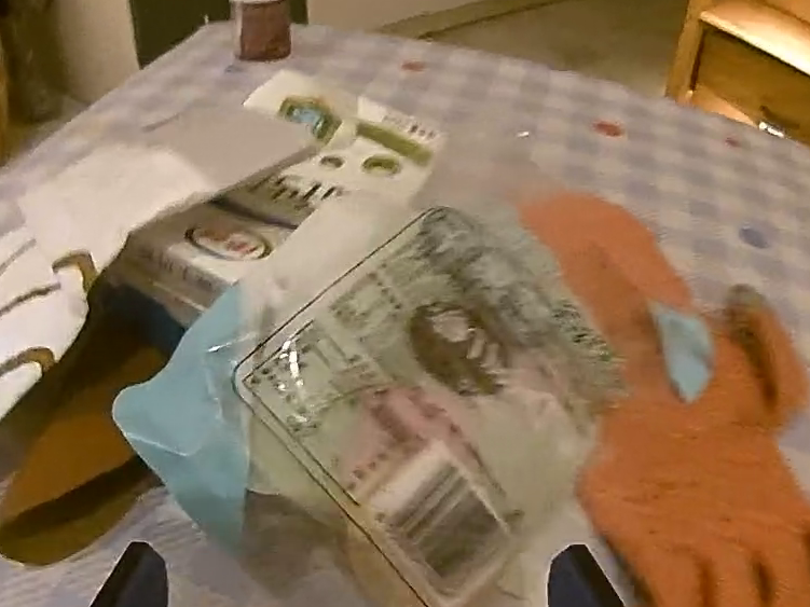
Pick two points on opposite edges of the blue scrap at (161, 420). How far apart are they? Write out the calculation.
True size: about 2.7 cm
Edges: (114, 422), (247, 419)
Size in pixels = sqrt((247 - 114)^2 + (422 - 419)^2) = 133 px
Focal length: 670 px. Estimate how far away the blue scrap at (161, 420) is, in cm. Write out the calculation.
Distance = focal length * true size / size in pixels = 670 * 2.7 / 133 = 13.6 cm
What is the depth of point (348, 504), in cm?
13.7
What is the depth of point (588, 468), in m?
0.165
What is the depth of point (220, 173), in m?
0.147
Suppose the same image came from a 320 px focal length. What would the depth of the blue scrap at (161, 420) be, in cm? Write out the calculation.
Distance = focal length * true size / size in pixels = 320 * 2.7 / 133 = 6.5 cm
